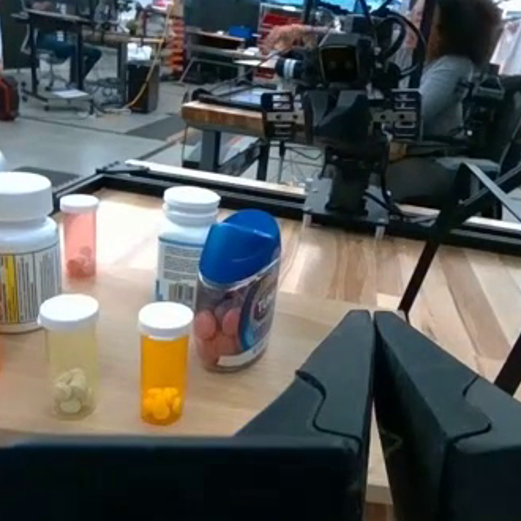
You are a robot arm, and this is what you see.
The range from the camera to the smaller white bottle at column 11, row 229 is 30 centimeters.
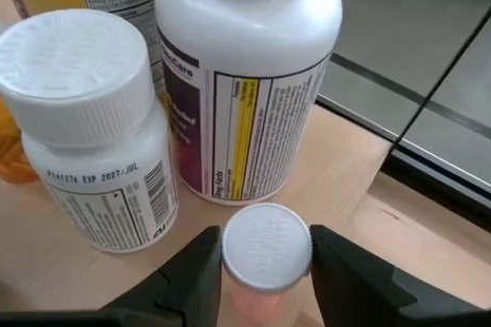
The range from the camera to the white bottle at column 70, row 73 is 9 centimeters.
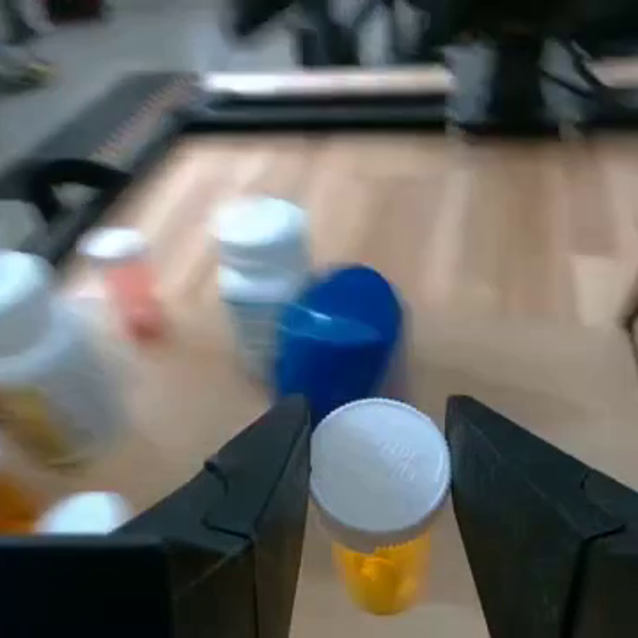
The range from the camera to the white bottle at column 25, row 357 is 23 centimeters.
